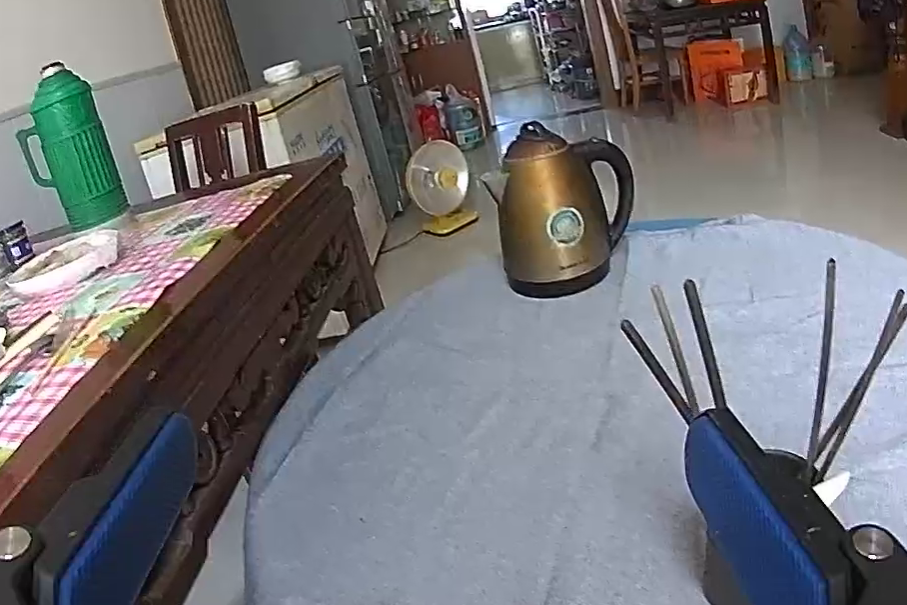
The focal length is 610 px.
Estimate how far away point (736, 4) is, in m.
3.654
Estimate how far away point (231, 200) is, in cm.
101.3
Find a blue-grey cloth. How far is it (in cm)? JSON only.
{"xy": [472, 514], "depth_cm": 51.1}
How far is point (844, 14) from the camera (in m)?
3.873
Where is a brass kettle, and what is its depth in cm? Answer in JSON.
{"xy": [555, 229], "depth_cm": 81.9}
